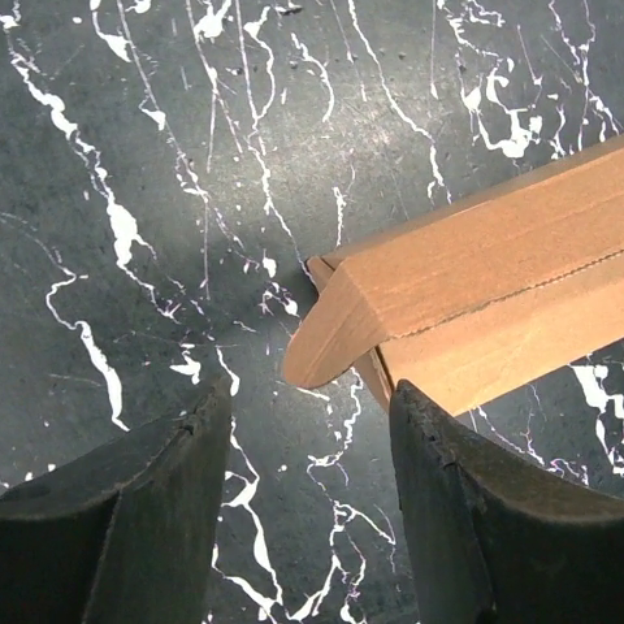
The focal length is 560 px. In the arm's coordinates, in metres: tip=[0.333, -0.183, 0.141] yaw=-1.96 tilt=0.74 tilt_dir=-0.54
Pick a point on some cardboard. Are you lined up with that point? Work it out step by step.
Cardboard: pixel (505, 285)
Going straight down, the gripper lands at: (275, 317)
Error right in the image ≈ 0.051 m
Error up in the image ≈ 0.026 m
Image right, in the arm's axes = (cos(yaw), sin(yaw)) = (cos(-1.96), sin(-1.96)) = (-0.379, -0.925)
Image up, in the arm's axes = (-sin(yaw), cos(yaw)) = (0.925, -0.379)
Move = error right × image right + error up × image up = 0.051 × (-0.379, -0.925) + 0.026 × (0.925, -0.379) = (0.005, -0.057) m
Goal = tip + move = (0.333, -0.183) + (0.005, -0.057) = (0.338, -0.240) m
Length of the move = √(0.005² + (-0.057)²) = 0.057 m
Lined up (within 0.02 m)? 0.057 ≥ 0.02, so no
